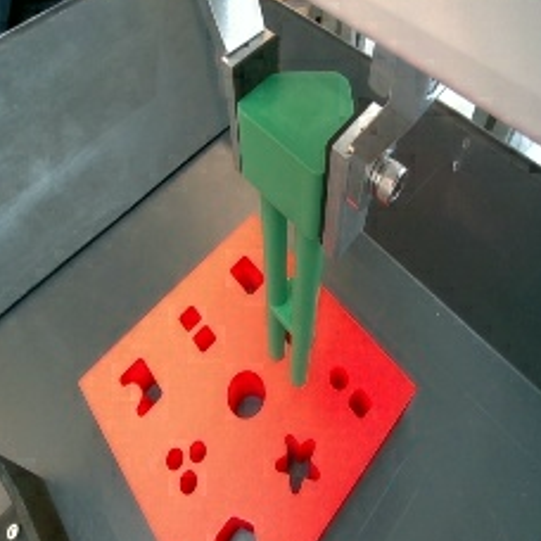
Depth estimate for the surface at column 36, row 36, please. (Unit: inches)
18.3 in
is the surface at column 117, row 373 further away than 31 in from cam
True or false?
false
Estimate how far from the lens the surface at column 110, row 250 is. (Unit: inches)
19.3 in
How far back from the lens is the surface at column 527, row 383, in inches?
15.2 in
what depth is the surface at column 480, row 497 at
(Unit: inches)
13.5 in
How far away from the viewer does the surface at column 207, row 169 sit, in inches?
21.6 in
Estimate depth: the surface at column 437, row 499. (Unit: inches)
13.5 in
